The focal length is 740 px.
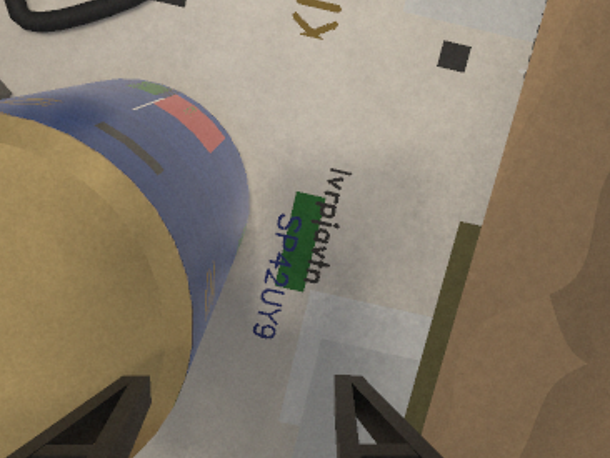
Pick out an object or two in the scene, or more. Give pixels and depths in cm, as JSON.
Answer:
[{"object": "can", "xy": [10, 268], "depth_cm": 12.5}]

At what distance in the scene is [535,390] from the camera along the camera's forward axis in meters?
0.249

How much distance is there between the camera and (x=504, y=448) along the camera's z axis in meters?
0.255

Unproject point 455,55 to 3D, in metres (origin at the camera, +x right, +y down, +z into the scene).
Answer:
(0.046, -0.053, 0.221)

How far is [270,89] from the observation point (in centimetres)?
22.5

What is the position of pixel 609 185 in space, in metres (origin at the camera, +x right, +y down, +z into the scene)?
(0.096, -0.014, 0.231)

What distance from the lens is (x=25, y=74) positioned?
22.6cm

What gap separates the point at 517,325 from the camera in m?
0.243

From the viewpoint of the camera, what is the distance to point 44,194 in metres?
0.122

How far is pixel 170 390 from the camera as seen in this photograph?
0.436ft

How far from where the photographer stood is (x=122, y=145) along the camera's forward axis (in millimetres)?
136
